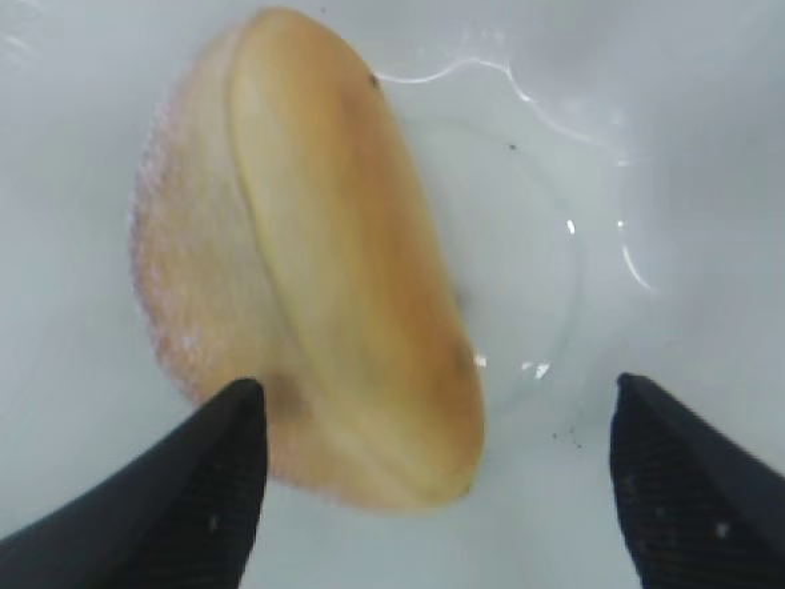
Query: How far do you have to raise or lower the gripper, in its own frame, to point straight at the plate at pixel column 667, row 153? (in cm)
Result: 3.3 cm up.
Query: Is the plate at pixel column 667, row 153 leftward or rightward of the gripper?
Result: Right.
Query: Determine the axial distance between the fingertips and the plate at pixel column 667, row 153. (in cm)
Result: 8.0 cm.
